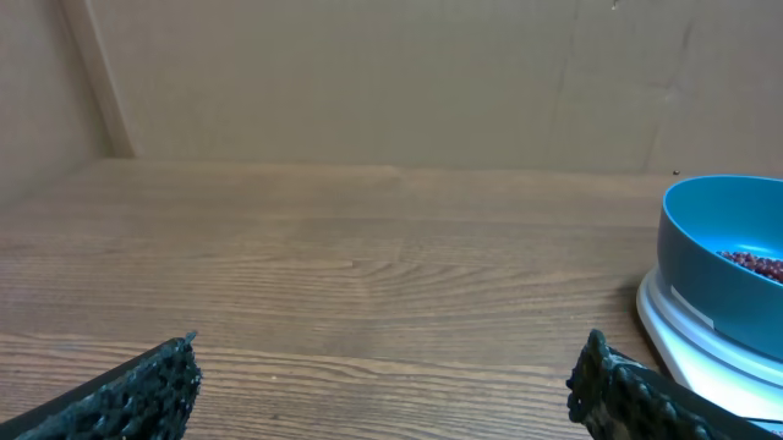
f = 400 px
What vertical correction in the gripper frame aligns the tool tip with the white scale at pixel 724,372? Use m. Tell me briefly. It's 0.129 meters down in the gripper's frame.
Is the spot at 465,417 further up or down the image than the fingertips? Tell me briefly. The spot at 465,417 is further down in the image.
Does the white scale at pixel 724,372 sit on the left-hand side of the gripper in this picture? no
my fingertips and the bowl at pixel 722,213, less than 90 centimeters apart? yes
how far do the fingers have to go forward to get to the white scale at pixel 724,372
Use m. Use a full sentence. Depth-wise, along the approach, the white scale at pixel 724,372 lies in front of the fingers by 0.117 meters.
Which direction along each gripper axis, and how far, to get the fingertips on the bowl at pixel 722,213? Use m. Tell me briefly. Shift 0.281 meters right, 0.069 meters down and 0.235 meters forward.
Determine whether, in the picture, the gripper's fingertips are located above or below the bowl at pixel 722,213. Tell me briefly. The gripper's fingertips appear below the bowl at pixel 722,213 in the picture.
